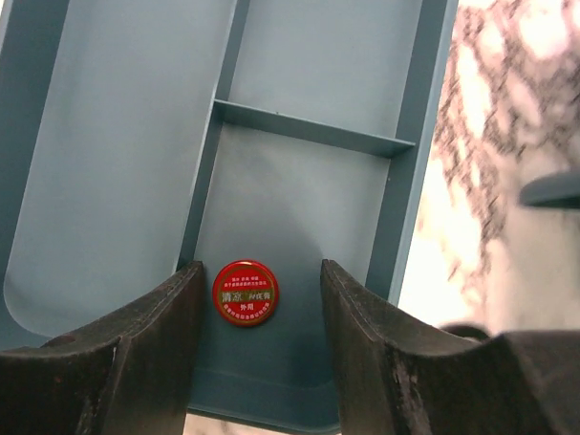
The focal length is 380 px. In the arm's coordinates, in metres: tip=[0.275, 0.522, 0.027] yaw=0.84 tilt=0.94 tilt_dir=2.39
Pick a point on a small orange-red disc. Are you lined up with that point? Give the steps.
Small orange-red disc: pixel (246, 287)
Where the gripper would land, going straight down: (261, 269)
Gap right in the image ≈ -0.006 m
Gap up in the image ≈ -0.007 m
Image right, in the arm's axes = (cos(yaw), sin(yaw)) = (cos(0.84), sin(0.84)) = (0.667, 0.745)
Image up, in the arm's axes = (-sin(yaw), cos(yaw)) = (-0.745, 0.667)
Move = gap right * image right + gap up * image up = -0.006 * (0.667, 0.745) + (-0.007) * (-0.745, 0.667) = (0.001, -0.009) m
Goal = tip + move = (0.275, 0.522) + (0.001, -0.009) = (0.276, 0.513) m
Distance to move = sqrt(0.001^2 + (-0.009)^2) = 0.009 m
Lined up (within 0.02 m)? 0.009 < 0.02, so yes
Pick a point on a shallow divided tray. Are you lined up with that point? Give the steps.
Shallow divided tray: pixel (162, 129)
Where the gripper would land, going straight down: (261, 269)
Gap right in the image ≈ -0.041 m
Gap up in the image ≈ 0.057 m
Image right, in the arm's axes = (cos(yaw), sin(yaw)) = (cos(0.84), sin(0.84)) = (0.667, 0.745)
Image up, in the arm's axes = (-sin(yaw), cos(yaw)) = (-0.745, 0.667)
Move = gap right * image right + gap up * image up = -0.041 * (0.667, 0.745) + 0.057 * (-0.745, 0.667) = (-0.070, 0.007) m
Goal = tip + move = (0.275, 0.522) + (-0.070, 0.007) = (0.205, 0.529) m
Distance to move = sqrt((-0.070)^2 + 0.007^2) = 0.070 m
Lined up (within 0.02 m)? 0.070 >= 0.02, so no
